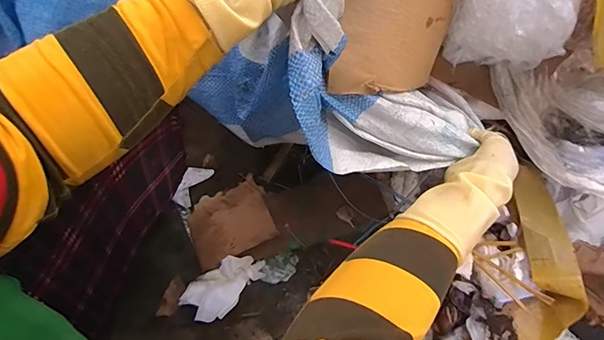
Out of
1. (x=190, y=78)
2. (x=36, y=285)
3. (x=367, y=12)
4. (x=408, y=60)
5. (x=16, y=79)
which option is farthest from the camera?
(x=408, y=60)

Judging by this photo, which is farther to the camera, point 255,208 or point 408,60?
point 255,208

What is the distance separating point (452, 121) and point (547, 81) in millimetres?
217

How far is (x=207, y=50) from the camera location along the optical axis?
1.046 ft

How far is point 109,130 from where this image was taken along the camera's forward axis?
29.8 cm

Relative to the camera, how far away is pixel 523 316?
66.2 cm

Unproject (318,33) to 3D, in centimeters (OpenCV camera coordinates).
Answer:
(1.5, -12.1, 36.0)

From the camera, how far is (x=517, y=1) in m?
0.465

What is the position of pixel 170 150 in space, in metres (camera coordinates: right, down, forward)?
(-0.131, -0.020, 0.405)

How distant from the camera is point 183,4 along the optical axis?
299 millimetres

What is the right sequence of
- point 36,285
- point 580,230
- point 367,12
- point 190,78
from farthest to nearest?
point 580,230
point 367,12
point 36,285
point 190,78

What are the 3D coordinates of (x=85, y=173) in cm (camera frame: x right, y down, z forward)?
(-16.1, 0.2, 30.2)

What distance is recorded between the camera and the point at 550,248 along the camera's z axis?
61.6cm

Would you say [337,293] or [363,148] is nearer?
[337,293]

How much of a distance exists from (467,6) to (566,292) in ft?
1.408

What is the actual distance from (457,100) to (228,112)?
34.6 centimetres

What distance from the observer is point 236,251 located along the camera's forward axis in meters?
0.716

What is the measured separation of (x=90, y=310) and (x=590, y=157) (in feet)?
2.324

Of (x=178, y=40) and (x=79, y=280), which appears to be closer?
(x=178, y=40)

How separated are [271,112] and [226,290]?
324mm

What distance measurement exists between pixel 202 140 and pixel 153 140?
15.39 inches

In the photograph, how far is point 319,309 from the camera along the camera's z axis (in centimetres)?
36.1

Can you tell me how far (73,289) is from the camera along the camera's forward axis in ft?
1.284
